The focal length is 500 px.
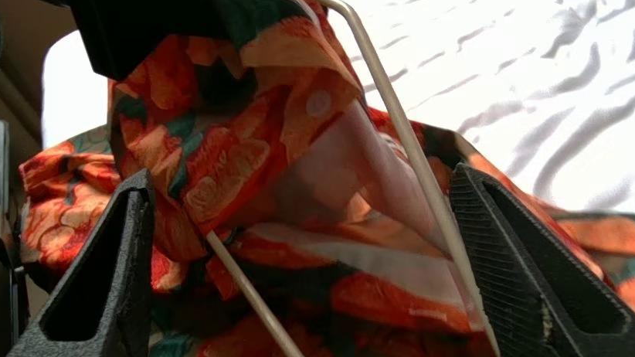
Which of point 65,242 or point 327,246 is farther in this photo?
point 65,242

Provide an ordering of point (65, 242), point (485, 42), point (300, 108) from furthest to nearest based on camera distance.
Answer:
point (485, 42) > point (65, 242) > point (300, 108)

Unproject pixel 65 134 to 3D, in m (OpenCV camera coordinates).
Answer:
(-0.333, -0.059, 0.626)

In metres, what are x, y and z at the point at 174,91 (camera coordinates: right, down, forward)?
(-0.073, -0.045, 0.249)

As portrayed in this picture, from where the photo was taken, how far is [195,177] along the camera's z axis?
226mm

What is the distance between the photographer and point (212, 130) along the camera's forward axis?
0.755 ft

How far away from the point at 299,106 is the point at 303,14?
0.126ft

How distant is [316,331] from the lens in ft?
1.073

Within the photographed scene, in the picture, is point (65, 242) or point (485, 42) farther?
point (485, 42)

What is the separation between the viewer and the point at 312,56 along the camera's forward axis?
0.625 ft

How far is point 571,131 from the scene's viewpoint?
0.438m

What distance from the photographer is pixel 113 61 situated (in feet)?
0.727

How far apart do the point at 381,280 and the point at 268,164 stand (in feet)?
0.331

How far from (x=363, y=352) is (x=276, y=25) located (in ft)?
0.741

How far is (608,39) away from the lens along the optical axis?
517 mm

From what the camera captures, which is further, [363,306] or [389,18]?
[389,18]

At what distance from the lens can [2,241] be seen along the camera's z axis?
1.607ft

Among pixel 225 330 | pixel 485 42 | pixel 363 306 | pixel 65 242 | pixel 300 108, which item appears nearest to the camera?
pixel 300 108

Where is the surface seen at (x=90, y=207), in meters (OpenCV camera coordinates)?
(-0.228, 0.028, 0.476)

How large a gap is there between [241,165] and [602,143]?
0.330m

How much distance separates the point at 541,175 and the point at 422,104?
13.7 cm

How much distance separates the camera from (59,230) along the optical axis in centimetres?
47.2

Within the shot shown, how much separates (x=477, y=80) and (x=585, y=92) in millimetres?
94
